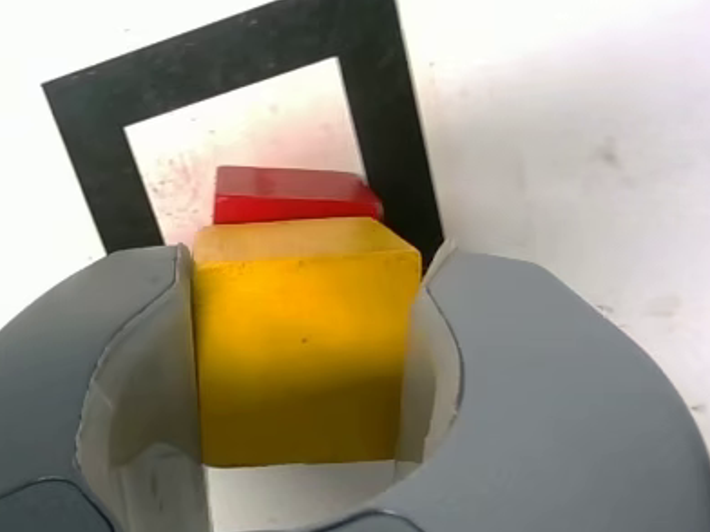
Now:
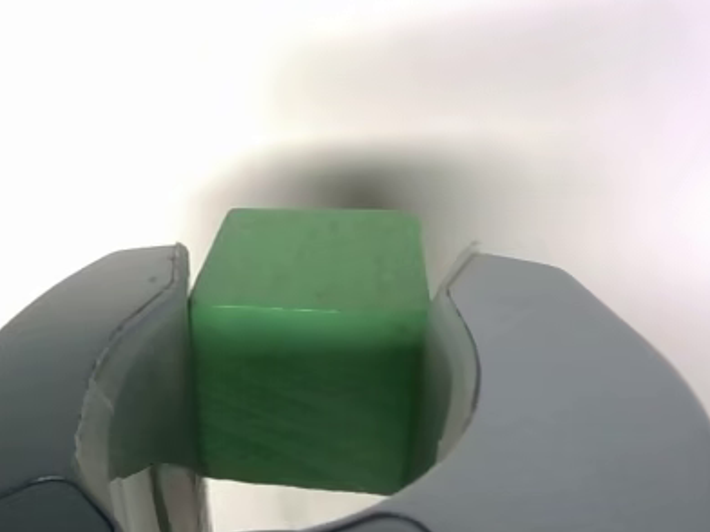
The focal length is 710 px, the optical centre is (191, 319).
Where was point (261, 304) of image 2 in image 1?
moved
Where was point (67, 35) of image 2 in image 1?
out of view
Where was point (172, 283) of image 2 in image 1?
moved
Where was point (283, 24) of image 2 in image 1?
out of view
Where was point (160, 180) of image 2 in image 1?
out of view
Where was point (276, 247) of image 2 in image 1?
moved
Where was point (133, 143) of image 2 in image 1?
out of view
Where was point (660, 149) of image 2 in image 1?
out of view
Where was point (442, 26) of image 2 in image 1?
out of view
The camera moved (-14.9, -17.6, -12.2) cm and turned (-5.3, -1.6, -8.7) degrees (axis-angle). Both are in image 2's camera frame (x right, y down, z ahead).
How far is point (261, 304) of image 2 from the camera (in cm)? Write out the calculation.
In image 1: it moved, so can't triangulate
Depth by eye ≈ 11.2 cm
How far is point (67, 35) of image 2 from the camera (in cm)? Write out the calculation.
In image 1: out of view, so can't triangulate
Depth by eye ≈ 24.2 cm
